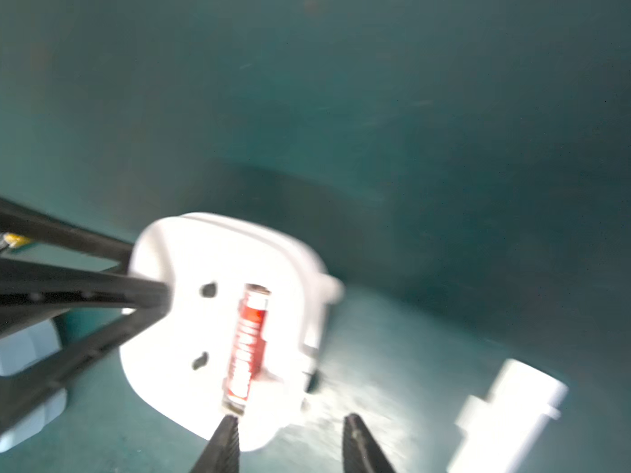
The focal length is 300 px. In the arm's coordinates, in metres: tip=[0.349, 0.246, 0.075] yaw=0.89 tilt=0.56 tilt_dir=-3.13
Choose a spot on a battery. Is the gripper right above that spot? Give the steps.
Battery: pixel (246, 353)
Going straight down, the gripper lands at: (329, 365)
Error right in the picture ≈ -0.025 m
Error up in the picture ≈ 0.015 m
Picture right, in the arm's axes = (cos(yaw), sin(yaw)) = (cos(0.89), sin(0.89)) = (0.629, 0.777)
Picture up, in the arm's axes = (-sin(yaw), cos(yaw)) = (-0.777, 0.629)
Move = error right · picture right + error up · picture up = -0.025 · (0.629, 0.777) + 0.015 · (-0.777, 0.629) = (-0.027, -0.010) m
Target = tip + move = (0.349, 0.246) + (-0.027, -0.010) = (0.322, 0.236) m
Length of the move = √((-0.027)² + (-0.010)²) = 0.029 m
Lined up (within 0.02 m)? 0.029 ≥ 0.02, so no
